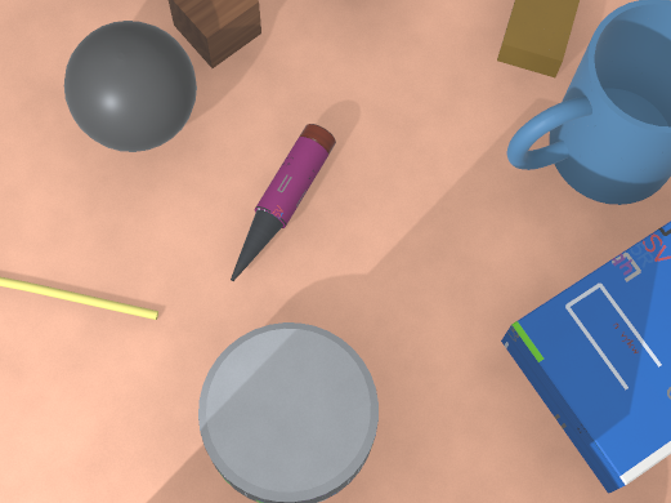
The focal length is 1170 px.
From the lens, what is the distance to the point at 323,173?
622 millimetres

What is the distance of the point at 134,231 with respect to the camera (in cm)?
61.0

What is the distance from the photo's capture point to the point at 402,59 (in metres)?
0.644

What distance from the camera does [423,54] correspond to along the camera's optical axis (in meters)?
0.645

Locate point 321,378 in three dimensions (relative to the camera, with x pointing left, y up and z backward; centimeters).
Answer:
(0.7, -6.0, -55.2)

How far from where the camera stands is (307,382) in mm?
551

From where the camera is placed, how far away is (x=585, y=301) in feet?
1.857

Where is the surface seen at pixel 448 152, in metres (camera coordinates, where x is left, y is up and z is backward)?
(-0.061, 0.053, -0.627)

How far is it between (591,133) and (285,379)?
0.190m

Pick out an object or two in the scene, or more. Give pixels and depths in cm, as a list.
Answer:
- marker (286,191): 59.9 cm
- ball (130,85): 56.6 cm
- block (215,12): 61.2 cm
- can (289,414): 54.6 cm

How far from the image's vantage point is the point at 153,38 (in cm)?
57.8

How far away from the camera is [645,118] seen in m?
0.632
